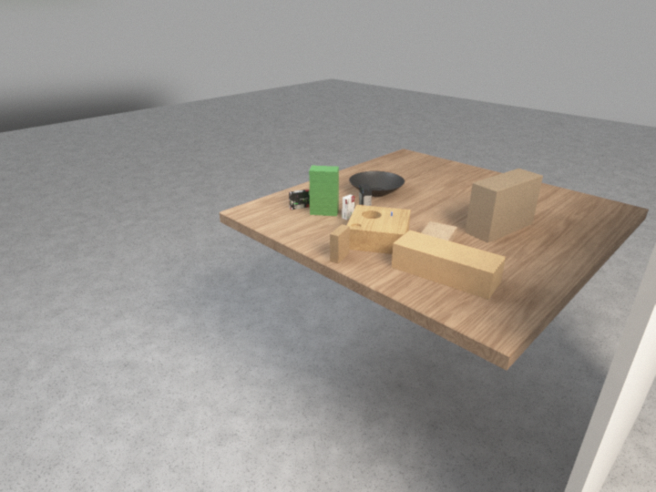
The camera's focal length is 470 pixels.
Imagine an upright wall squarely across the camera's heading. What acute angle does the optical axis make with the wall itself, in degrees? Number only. 62
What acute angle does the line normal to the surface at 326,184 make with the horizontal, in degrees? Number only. 0
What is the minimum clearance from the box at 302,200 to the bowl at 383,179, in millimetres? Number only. 107
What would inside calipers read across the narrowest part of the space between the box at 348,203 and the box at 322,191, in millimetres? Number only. 16
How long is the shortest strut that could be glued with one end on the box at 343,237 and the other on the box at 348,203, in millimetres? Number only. 158
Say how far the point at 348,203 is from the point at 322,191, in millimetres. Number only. 70
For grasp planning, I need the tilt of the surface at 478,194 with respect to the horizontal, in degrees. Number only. 90
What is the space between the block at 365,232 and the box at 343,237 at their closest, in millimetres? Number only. 14
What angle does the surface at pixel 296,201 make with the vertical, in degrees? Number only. 0
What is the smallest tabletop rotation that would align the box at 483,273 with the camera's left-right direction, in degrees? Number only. 35
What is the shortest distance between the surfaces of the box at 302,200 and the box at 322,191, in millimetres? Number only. 12
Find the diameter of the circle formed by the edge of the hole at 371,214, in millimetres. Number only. 44
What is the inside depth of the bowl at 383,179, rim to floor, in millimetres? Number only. 34
